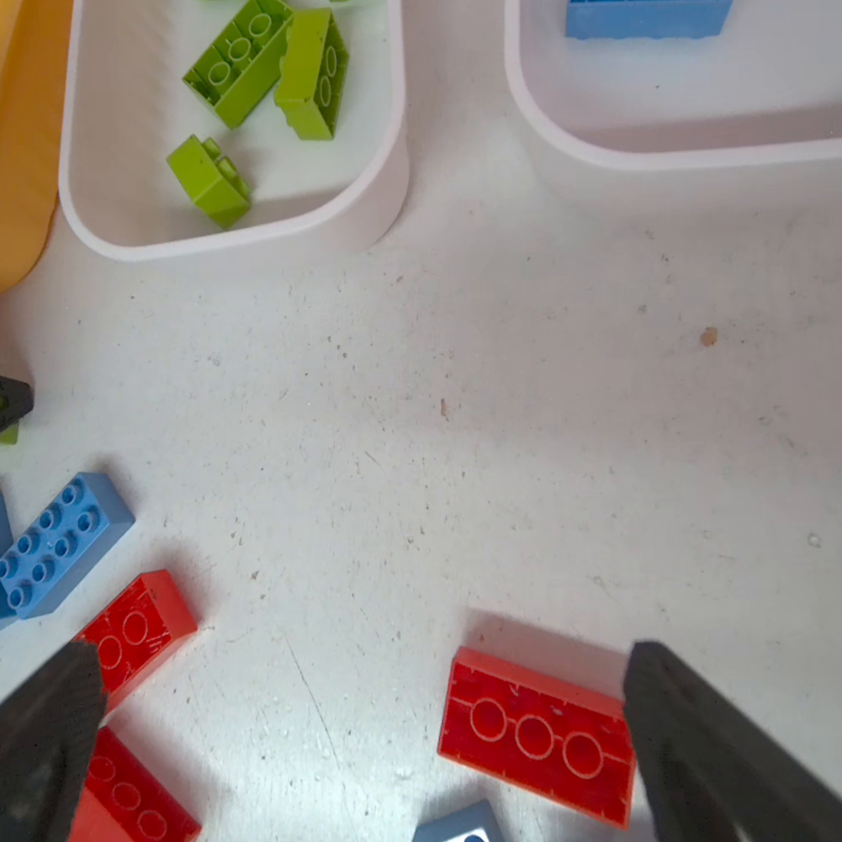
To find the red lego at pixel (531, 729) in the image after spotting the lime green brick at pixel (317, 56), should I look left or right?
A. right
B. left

A. right

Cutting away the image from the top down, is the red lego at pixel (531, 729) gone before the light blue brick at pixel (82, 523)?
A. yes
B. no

B. no

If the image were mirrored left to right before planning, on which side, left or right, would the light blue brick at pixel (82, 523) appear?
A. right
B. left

A. right

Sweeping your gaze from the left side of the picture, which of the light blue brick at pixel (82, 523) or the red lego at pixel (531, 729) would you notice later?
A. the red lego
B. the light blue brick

A. the red lego

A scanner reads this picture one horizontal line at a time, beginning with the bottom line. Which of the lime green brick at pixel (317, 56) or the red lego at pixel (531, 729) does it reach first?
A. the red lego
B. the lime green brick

A. the red lego

